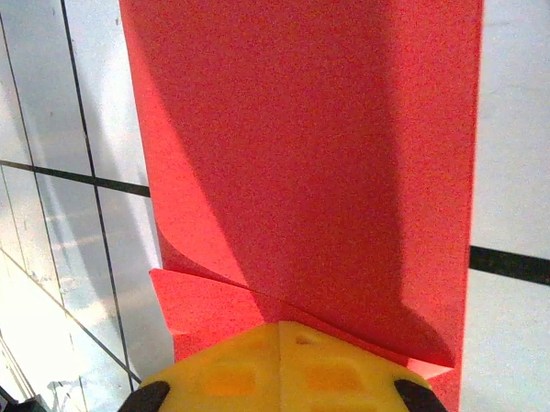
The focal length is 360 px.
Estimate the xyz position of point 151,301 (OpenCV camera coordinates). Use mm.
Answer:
(-50, 39, 147)

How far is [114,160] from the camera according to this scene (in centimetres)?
14.2

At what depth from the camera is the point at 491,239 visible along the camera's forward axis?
0.06 metres

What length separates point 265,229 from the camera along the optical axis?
89 mm

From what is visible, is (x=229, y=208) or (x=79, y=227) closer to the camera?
(x=229, y=208)

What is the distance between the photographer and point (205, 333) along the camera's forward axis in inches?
4.64

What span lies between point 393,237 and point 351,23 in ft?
0.12

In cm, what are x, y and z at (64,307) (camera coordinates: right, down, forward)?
(-14.7, 7.1, 25.0)

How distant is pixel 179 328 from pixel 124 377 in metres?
0.09

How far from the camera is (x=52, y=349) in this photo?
1.028 feet

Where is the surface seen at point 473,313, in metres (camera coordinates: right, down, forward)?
(0.033, 0.018, 0.060)

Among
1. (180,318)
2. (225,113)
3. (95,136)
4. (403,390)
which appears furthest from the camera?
(95,136)

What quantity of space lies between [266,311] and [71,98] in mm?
133

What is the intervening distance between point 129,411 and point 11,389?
77.8 centimetres

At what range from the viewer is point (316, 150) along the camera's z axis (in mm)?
73

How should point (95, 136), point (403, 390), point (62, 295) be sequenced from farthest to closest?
point (62, 295) > point (95, 136) > point (403, 390)

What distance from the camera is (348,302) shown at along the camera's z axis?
0.251 ft

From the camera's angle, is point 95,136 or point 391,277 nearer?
point 391,277

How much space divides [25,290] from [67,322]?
0.422 feet

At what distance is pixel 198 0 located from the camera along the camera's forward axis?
86 mm

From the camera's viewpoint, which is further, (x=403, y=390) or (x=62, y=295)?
(x=62, y=295)

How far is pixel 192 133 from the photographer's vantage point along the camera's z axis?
0.10m
